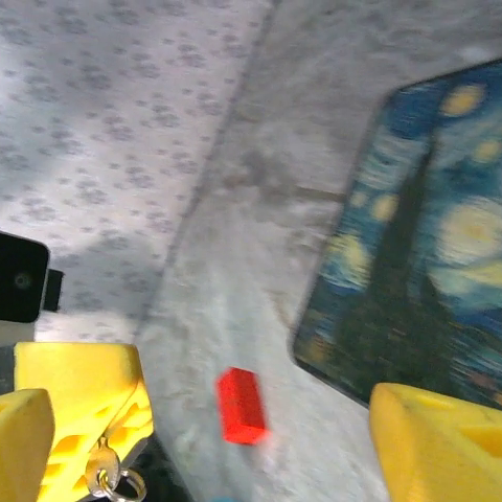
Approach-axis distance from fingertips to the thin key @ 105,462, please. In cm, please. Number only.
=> 2.3
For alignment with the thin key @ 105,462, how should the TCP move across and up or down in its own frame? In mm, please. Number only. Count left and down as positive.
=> 35, 49
